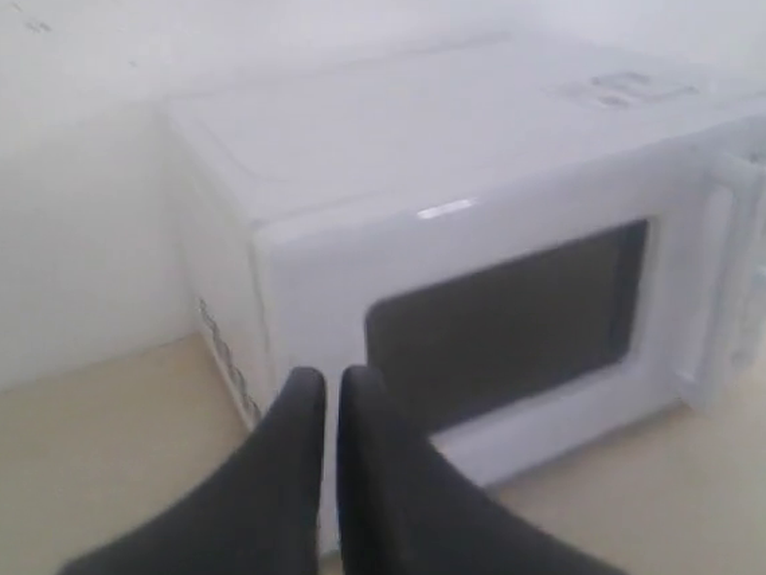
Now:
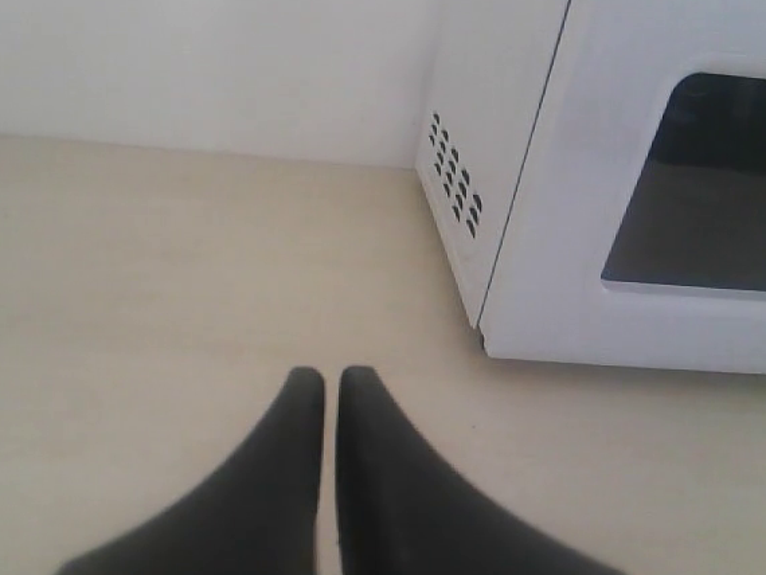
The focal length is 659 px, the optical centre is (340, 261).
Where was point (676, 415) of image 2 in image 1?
hidden
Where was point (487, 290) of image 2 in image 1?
hidden
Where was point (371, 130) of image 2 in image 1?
[149, 314]
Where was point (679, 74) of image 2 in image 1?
[365, 307]
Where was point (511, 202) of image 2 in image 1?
hidden
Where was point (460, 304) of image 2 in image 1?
hidden
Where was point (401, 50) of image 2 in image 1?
[149, 241]
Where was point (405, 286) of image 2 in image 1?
hidden
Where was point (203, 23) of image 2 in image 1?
out of view
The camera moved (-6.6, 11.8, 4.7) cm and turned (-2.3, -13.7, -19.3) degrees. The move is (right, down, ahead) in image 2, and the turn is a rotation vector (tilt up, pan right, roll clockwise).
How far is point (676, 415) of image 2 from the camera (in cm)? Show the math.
Same point in image 1: hidden, so can't triangulate
Estimated depth ≈ 41.2 cm
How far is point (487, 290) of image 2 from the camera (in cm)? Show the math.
Same point in image 1: hidden, so can't triangulate
Estimated depth ≈ 40.8 cm
